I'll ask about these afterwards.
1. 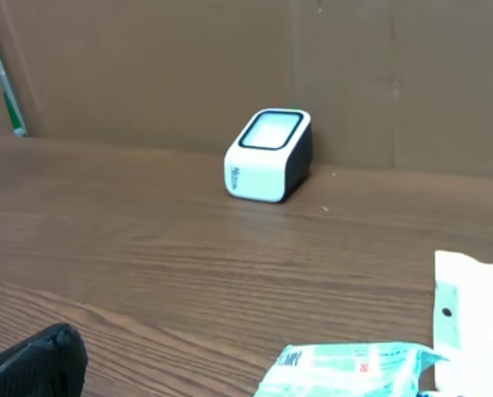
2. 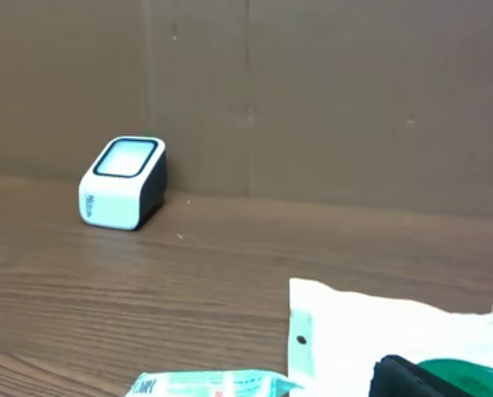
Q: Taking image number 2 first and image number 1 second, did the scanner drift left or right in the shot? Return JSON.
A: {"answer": "right"}
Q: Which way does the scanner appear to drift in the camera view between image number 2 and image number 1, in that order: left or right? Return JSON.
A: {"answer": "right"}
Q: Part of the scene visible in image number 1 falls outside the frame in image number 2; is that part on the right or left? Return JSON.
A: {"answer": "left"}
